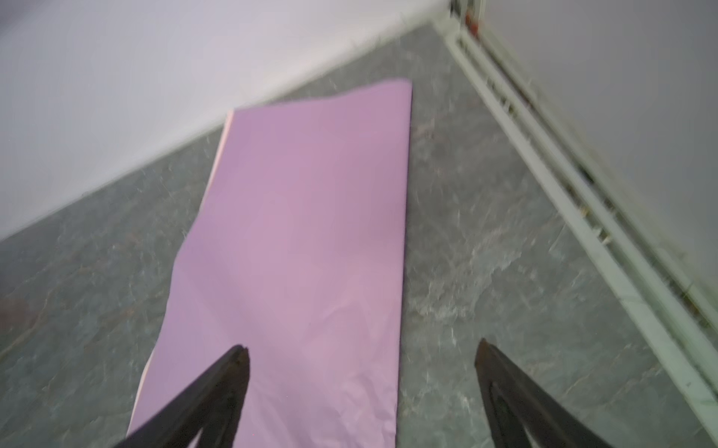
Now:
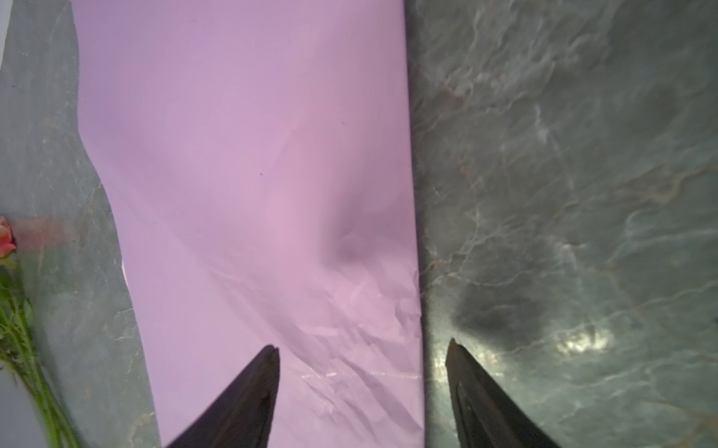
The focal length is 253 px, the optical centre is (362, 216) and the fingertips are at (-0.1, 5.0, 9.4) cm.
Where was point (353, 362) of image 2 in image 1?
out of view
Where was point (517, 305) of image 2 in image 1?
[445, 432]
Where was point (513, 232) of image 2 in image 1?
[443, 387]
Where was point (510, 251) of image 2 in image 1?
[441, 398]
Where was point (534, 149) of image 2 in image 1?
[451, 348]
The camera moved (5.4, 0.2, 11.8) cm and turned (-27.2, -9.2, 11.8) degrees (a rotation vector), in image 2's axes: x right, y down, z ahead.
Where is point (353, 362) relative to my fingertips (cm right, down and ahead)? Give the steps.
Same point in image 1: out of view, so can't triangulate
Depth ≈ 13.2 cm
Right of the camera ≈ -0.5 cm
Down from the camera ≈ 7.2 cm
From the fingertips = (right, down, depth) − fingertips = (-0.5, 7.2, 13.2) − (-0.1, 5.0, 9.4) = (-0.4, 2.2, 3.8) cm
Would the fingertips close on that exact spot? no
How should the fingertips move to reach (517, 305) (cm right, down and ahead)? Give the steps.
Same point in image 1: (445, 432)
Lens distortion: small, but non-square pixels can throw off triangulation
Depth ≈ 9.5 cm
Right of the camera ≈ 5.9 cm
Down from the camera ≈ 3.2 cm
From the fingertips = (right, down, depth) − fingertips = (5.9, 3.2, 9.5) − (-0.1, 5.0, 9.4) = (6.0, -1.8, 0.1) cm
Would the fingertips close on that exact spot? no
